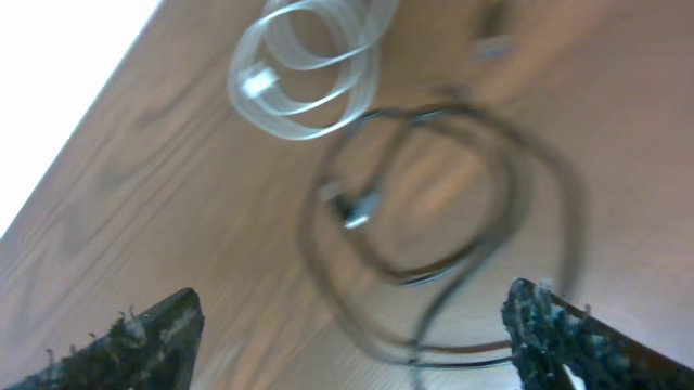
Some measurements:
In the comparison between pixel x=121, y=177 and pixel x=312, y=270, the closer to the camera is pixel x=312, y=270.
When pixel x=268, y=267 and pixel x=40, y=204 are compared by camera distance, the farther is pixel x=40, y=204.
The direct distance between pixel x=121, y=177 and pixel x=581, y=24 works out to 43.4 cm.
